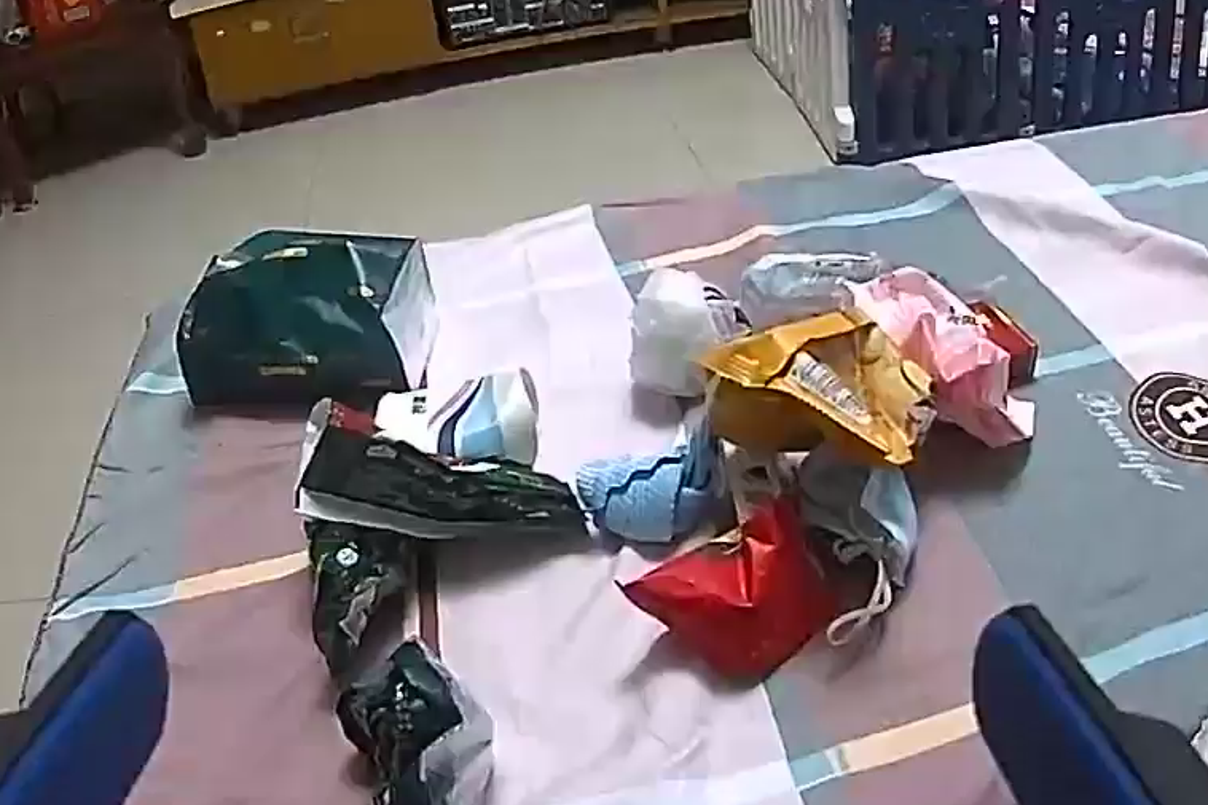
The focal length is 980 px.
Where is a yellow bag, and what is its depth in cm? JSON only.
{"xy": [808, 376], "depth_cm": 39.9}
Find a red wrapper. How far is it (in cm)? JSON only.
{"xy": [735, 582], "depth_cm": 39.6}
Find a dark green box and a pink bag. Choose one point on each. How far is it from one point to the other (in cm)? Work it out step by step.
Dark green box: pixel (303, 318), depth ≈ 59.3 cm
Pink bag: pixel (941, 337), depth ≈ 48.0 cm
Difference across the image ≈ 35.6 cm
Depth difference = 59.3 − 48.0 = 11.3 cm
Total distance = √(difference across the image² + depth difference²) = √(35.6² + 11.3²) = 37.4 cm
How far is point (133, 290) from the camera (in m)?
1.918
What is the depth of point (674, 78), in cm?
234.3
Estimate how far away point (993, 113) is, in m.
1.762
